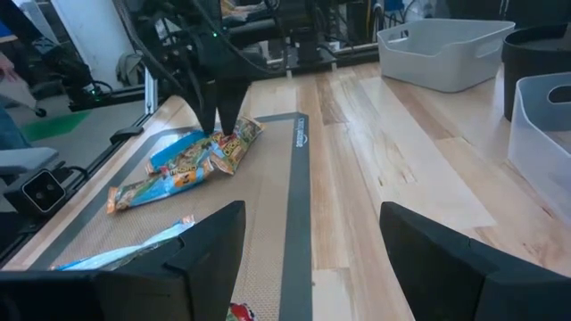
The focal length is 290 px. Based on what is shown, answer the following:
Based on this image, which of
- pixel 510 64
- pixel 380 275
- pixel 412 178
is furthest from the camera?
pixel 510 64

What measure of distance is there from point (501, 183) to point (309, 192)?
196 millimetres

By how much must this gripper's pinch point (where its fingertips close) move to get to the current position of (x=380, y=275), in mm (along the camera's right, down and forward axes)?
(64, 71, 119)

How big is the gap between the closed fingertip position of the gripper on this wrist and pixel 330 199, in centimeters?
20.8

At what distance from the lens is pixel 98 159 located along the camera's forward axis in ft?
1.614

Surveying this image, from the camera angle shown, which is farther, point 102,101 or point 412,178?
point 102,101

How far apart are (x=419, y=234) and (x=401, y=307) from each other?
15.7 centimetres

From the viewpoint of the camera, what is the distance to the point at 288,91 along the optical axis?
616 millimetres

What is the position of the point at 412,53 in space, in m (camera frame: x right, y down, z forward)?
(0.221, -0.191, 0.506)

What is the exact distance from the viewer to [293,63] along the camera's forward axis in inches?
27.49

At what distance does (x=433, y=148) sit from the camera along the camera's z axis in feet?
1.179

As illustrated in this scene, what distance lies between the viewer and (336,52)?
28.39 inches

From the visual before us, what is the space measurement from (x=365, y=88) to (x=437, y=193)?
1.041 feet

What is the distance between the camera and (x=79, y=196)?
1.322ft

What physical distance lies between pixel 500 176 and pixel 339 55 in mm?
500

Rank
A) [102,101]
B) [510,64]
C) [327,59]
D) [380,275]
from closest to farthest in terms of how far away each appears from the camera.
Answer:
[380,275]
[510,64]
[327,59]
[102,101]

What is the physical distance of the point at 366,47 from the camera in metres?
0.727

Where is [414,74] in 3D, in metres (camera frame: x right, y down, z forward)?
(0.231, -0.160, 0.523)

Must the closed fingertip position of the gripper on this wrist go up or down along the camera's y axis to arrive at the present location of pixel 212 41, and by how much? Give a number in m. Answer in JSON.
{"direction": "up", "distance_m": 0.162}

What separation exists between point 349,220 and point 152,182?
0.246 m

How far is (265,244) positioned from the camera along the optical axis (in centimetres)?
27.4

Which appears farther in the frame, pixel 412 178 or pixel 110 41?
pixel 110 41

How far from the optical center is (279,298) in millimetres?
227

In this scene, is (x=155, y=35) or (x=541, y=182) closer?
(x=541, y=182)

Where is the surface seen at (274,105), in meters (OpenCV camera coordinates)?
(-0.024, -0.111, 0.565)

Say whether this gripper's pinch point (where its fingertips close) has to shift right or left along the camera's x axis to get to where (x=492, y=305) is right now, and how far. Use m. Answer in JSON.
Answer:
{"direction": "right", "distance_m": 0.030}

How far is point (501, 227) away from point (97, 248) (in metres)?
0.393
